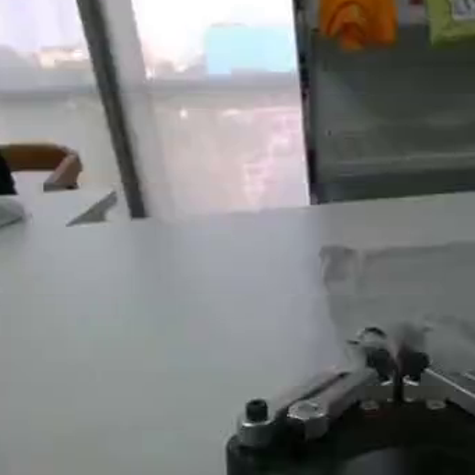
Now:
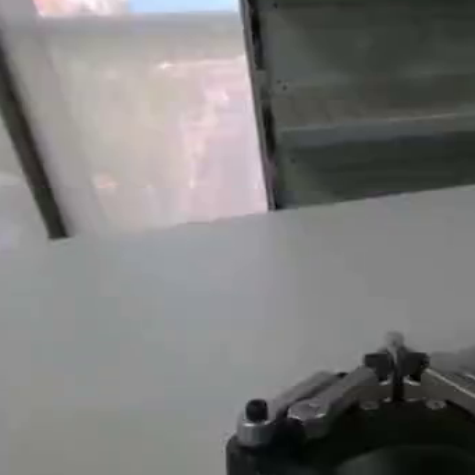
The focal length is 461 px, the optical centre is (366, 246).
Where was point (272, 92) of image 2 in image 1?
[317, 136]
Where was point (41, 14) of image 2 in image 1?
[147, 76]
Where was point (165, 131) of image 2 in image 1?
[234, 166]
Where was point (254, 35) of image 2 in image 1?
[308, 92]
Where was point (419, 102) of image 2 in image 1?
[436, 144]
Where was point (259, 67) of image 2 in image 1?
[311, 116]
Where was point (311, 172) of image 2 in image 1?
[349, 201]
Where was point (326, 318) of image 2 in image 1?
[321, 251]
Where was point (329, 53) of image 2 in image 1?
[367, 105]
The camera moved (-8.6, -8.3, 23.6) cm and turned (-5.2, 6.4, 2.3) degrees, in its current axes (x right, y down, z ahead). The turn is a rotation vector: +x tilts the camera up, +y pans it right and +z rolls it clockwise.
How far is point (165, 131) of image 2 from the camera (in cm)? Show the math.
Same point in image 1: (234, 166)
Lens distortion: small
Without the rotation = (234, 166) rotated by (5.2, -6.4, -2.3) degrees = (169, 125)
Parallax in y = 125 - 131 = -6 px, too small to triangulate
Estimated depth ~ 142.9 cm
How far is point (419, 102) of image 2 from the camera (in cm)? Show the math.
Same point in image 1: (436, 144)
Lens distortion: small
Without the rotation = (436, 144) rotated by (5.2, -6.4, -2.3) degrees = (380, 99)
Parallax in x = 380 - 419 = -39 px
Pixels from centre = 380 - 366 = 14 px
Depth = (focal length * move right - pixels from centre * move ahead) / parallax = (461 * (-8.6) - 14 * 23.6) / (-39) = (-3964.6 - 330.4) / (-39) = -4295 / (-39) = 110.1 cm
